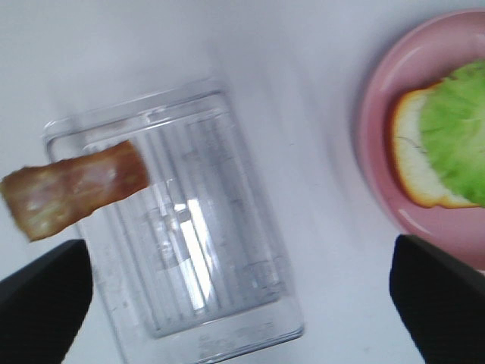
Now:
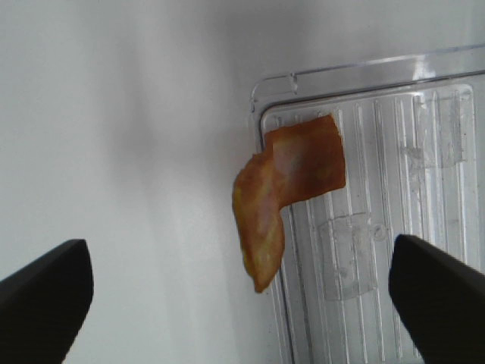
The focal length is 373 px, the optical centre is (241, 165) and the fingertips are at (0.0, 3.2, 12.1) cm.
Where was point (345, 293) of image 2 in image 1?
[170, 263]
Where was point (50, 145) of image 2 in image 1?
out of view
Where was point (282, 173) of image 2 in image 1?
[99, 183]
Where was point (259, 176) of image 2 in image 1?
[34, 178]
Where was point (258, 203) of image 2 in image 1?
[27, 192]
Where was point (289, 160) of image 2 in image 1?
[105, 174]
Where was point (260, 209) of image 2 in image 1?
[32, 196]
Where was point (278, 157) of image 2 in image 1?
[93, 172]
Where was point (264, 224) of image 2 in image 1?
[37, 205]
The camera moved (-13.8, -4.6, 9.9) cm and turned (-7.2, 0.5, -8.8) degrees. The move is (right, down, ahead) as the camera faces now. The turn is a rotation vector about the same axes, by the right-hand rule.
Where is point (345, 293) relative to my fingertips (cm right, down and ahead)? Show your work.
Same point in image 1: (170, 263)
Lens distortion: small
Corrected for the turn = (170, 263) rotated by (7.2, -0.5, 8.8) degrees = (158, 203)
Disparity in x = 158 − 345 = -187 px
Pixels from centre = 158 − 241 = -83 px
Depth = (focal length × move right − pixels from centre × move ahead) ÷ disparity = (373 × (-13.8) − (-83) × 9.9) ÷ (-187) = (-5147.4 − (-821.7)) ÷ (-187) = -4325.7 ÷ (-187) = 23.1 cm
Right of the camera = (x − centre x) × depth ÷ focal length = (345 − 241) × 23.1 ÷ 373 = 6.4 cm
Down from the camera = (y − centre y) × depth ÷ focal length = (293 − 165) × 23.1 ÷ 373 = 7.9 cm
Offset = (right, down, depth) − fingertips = (6.4, 7.9, 23.1) − (0.0, 3.2, 12.1) = (6.4, 4.7, 11.0) cm
Between the fingers? no
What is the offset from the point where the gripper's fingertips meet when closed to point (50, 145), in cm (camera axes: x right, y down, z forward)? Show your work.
Same point in image 1: out of view, so can't triangulate
Depth by eye ≈ 21.0 cm
Right of the camera ≈ -10.6 cm
Down from the camera ≈ -1.1 cm
Offset = (right, down, depth) − fingertips = (-10.6, -1.1, 21.0) − (0.0, 3.2, 12.1) = (-10.6, -4.3, 8.9) cm
Between the fingers? no
